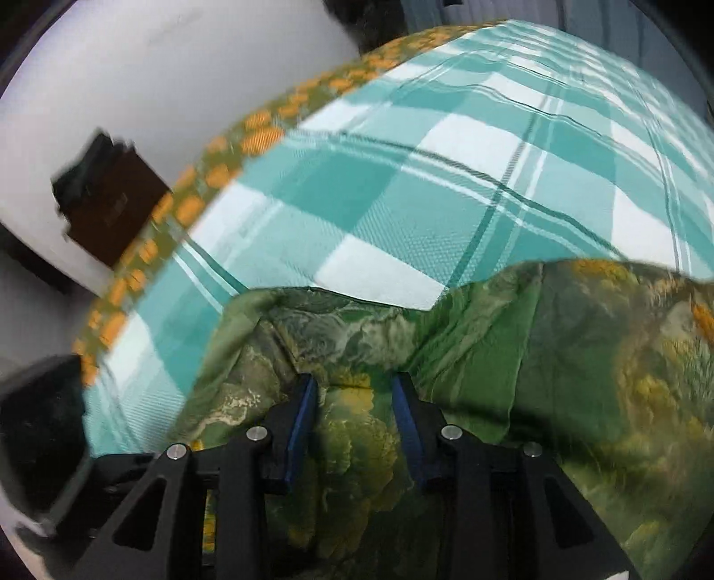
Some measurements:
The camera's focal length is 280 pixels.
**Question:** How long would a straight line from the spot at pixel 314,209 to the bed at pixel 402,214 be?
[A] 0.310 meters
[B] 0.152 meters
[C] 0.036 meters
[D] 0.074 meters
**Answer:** D

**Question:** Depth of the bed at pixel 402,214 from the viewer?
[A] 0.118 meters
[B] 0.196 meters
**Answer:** B

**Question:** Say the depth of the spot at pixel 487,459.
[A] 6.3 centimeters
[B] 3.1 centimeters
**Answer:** A

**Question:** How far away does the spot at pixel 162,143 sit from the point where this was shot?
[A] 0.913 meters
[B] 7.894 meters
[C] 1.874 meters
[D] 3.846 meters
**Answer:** A

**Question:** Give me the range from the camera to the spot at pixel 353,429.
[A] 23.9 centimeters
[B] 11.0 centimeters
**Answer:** B

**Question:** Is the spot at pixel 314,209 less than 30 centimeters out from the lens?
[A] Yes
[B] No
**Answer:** A

